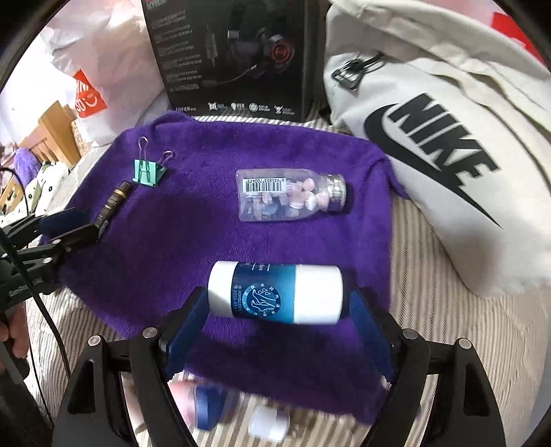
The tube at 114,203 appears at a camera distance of 17.9 centimetres.
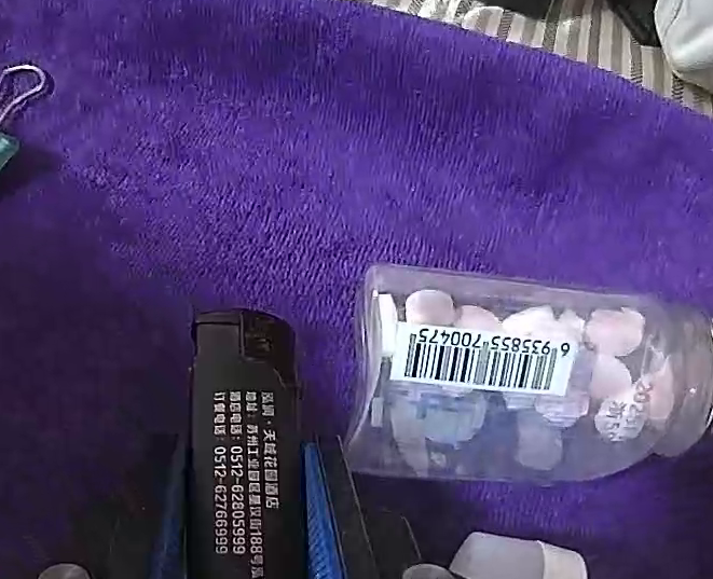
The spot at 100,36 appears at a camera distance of 16.5 centimetres.
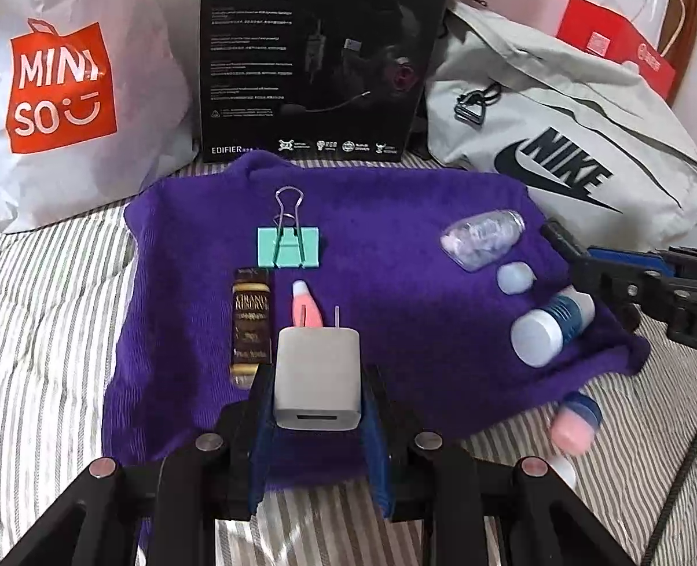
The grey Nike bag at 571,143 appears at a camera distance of 27.9 centimetres.
